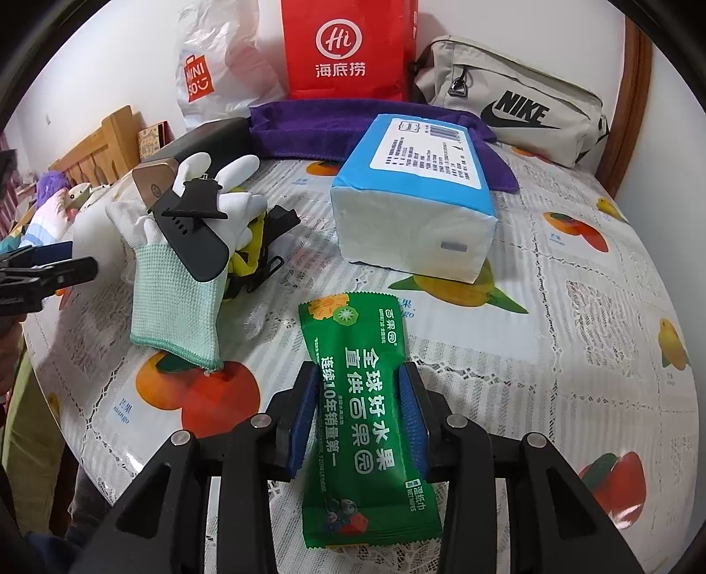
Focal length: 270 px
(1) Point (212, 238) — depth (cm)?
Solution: Roughly 10.7 cm
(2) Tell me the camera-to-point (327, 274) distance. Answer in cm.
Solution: Roughly 16.5 cm
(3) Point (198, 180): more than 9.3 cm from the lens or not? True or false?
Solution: True
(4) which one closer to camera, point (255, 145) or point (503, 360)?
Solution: Point (503, 360)
